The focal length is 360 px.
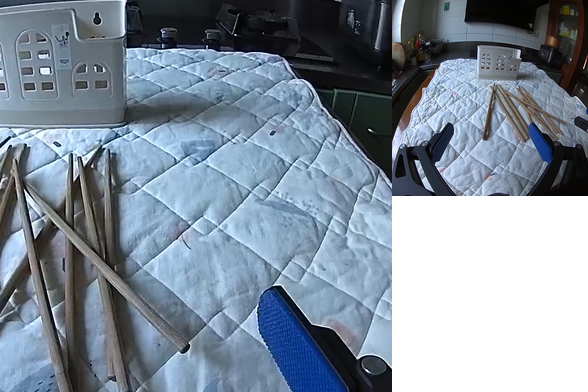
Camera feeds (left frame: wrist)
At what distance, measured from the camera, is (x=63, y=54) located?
347 mm

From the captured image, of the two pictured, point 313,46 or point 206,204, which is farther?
point 313,46

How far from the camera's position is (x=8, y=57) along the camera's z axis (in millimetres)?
342

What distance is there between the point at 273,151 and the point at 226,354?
0.25 meters

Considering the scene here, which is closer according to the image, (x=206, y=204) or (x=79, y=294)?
(x=79, y=294)

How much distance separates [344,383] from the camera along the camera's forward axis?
6.8 cm

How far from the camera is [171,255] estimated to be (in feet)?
0.87

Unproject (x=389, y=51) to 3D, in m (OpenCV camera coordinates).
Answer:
(0.533, -0.364, 0.814)

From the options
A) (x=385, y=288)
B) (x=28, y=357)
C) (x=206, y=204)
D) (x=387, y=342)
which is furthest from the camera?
(x=206, y=204)

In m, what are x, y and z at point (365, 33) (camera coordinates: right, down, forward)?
(0.486, -0.422, 0.845)

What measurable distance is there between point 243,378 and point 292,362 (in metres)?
0.12

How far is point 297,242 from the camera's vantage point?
0.29 m

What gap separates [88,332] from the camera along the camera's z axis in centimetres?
20.3

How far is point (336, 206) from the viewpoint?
32.8 cm

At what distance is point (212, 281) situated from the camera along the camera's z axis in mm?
248

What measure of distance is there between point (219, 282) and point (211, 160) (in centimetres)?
15.6

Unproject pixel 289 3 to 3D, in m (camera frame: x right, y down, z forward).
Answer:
(0.357, -0.646, 1.111)

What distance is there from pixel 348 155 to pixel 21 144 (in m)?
0.37

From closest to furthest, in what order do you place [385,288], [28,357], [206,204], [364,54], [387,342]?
[28,357] → [387,342] → [385,288] → [206,204] → [364,54]

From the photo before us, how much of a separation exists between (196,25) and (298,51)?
322 millimetres

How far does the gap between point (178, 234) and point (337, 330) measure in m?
0.14

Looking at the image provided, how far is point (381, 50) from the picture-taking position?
0.82 metres

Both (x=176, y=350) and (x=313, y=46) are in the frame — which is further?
(x=313, y=46)
